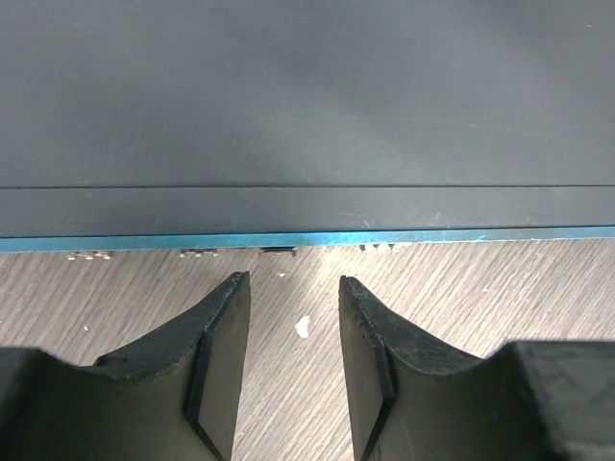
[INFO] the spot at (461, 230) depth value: 6.0 in
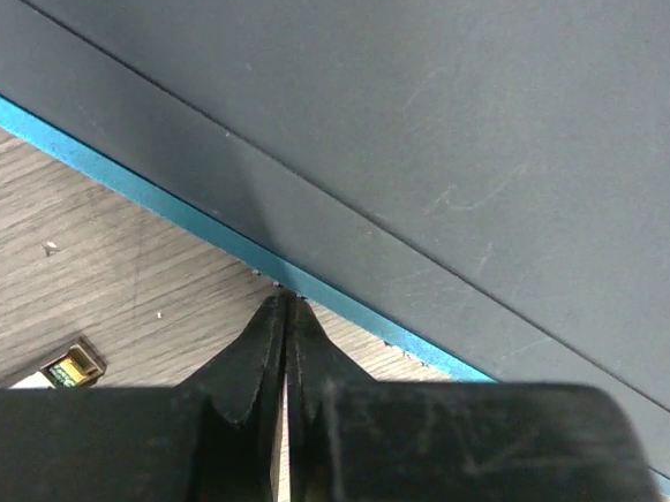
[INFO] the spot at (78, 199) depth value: 4.9 in
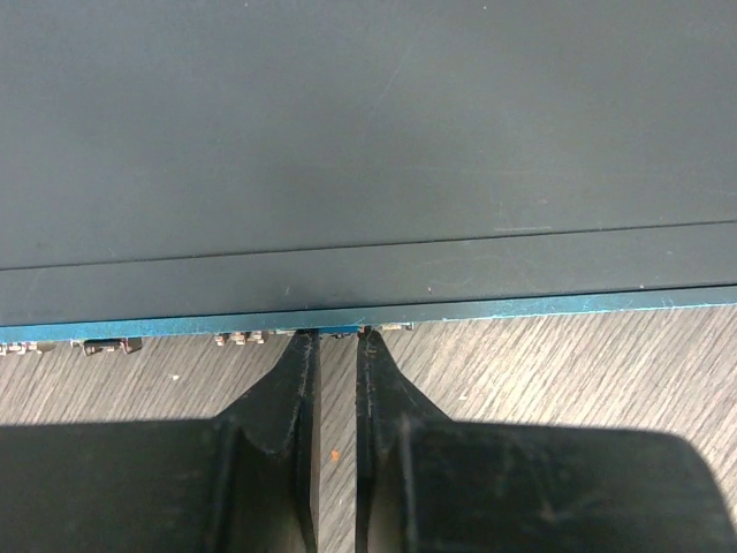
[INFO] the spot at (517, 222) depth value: 5.0 in
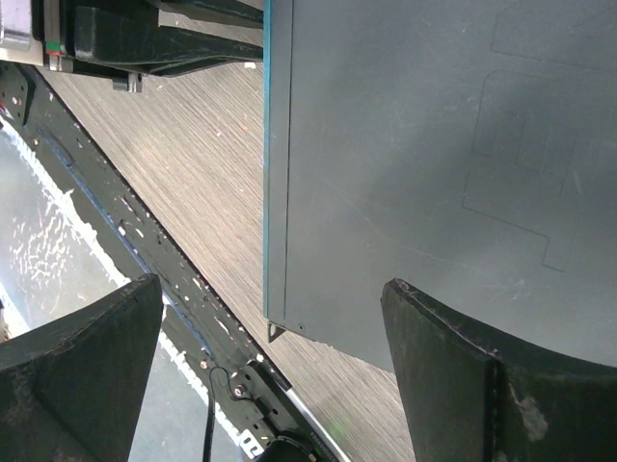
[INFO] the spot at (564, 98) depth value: 6.8 in
